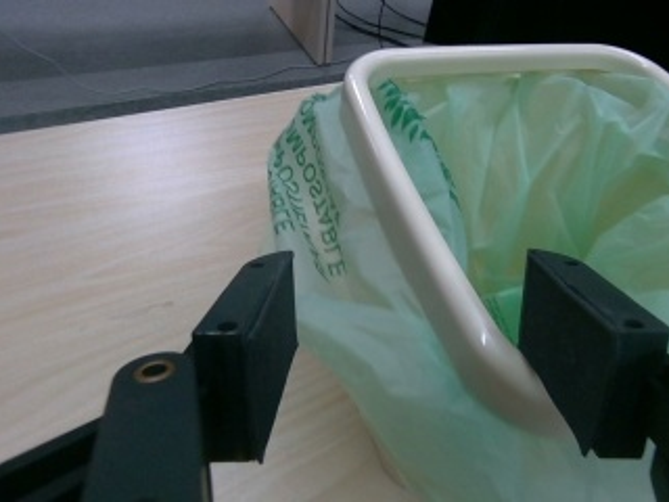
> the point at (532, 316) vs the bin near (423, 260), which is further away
bin near (423, 260)
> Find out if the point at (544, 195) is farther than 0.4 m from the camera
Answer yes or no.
no
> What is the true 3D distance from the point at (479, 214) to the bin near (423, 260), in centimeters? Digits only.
11.1
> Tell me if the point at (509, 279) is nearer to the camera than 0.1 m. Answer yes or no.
no
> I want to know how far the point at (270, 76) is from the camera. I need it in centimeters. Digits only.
168.8
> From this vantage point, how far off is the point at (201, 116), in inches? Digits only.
16.4
